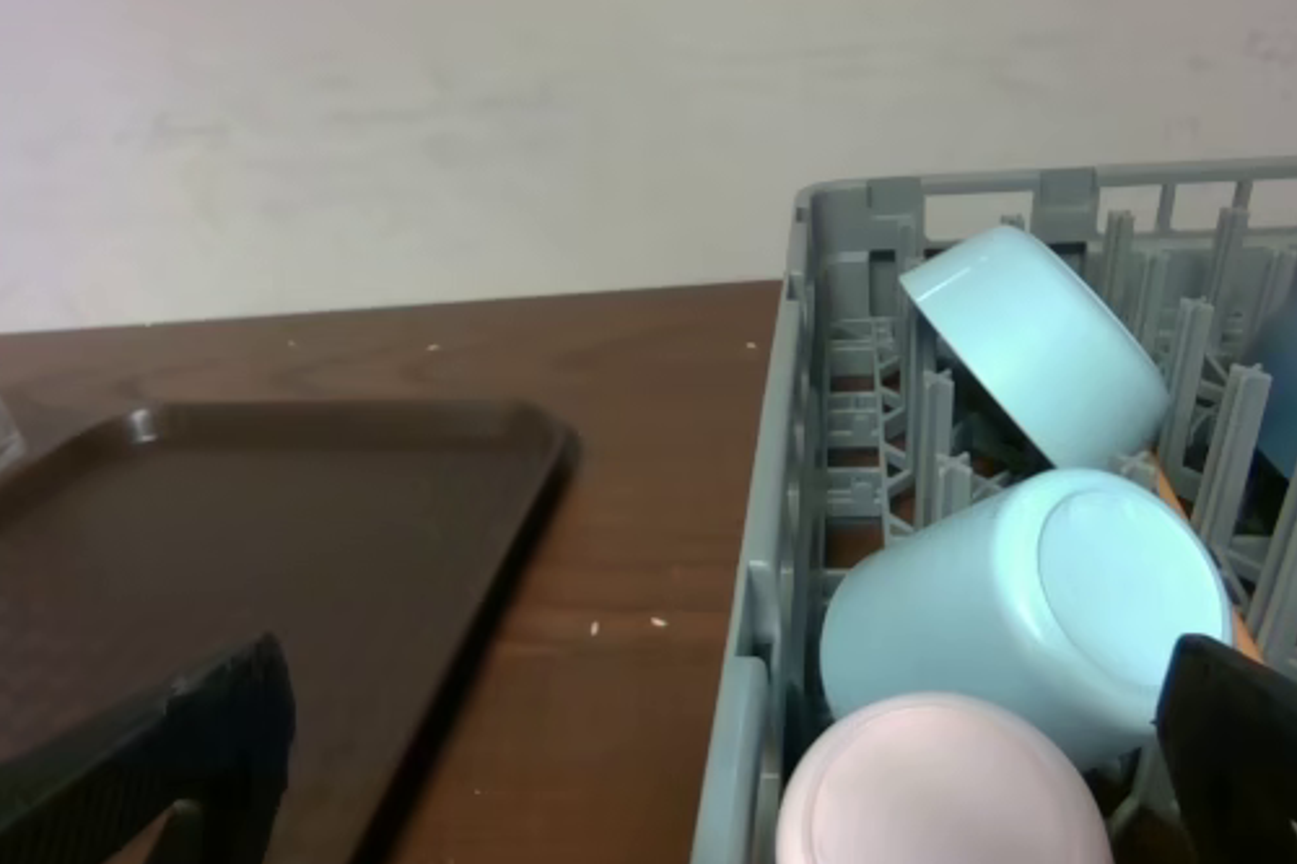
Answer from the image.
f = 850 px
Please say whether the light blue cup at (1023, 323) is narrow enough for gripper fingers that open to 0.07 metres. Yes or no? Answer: yes
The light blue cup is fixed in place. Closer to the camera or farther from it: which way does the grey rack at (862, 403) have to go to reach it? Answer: closer
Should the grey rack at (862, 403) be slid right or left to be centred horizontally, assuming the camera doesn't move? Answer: left
